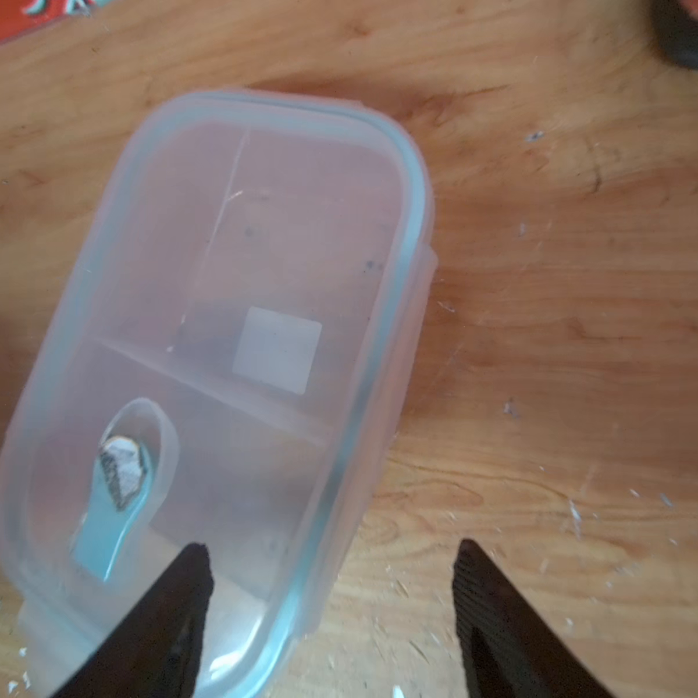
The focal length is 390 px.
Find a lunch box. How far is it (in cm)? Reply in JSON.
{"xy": [232, 303], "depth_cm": 21.9}
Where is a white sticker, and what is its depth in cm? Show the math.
Pixel: (277, 351)
Endpoints: (267, 384), (285, 314)
Apparent size = √((285 − 267)² + (384 − 314)²) = 72 px
Real size ≈ 3.6 cm
Distance = focal length × real size / apparent size = 390 × 3.6 / 72 = 19.5 cm
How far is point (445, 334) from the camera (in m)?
0.180
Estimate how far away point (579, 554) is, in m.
0.149
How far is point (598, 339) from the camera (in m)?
0.160
